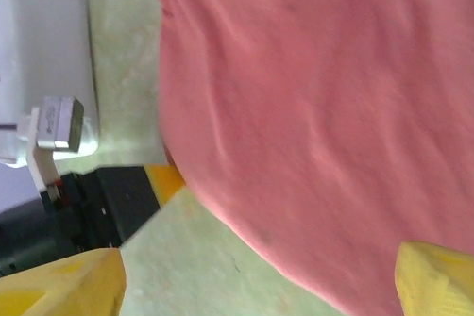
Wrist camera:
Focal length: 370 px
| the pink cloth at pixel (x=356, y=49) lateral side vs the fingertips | Right |
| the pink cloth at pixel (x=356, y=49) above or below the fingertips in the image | Above |
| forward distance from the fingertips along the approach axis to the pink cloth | 4.3 inches |
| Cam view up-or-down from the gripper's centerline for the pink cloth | Up |
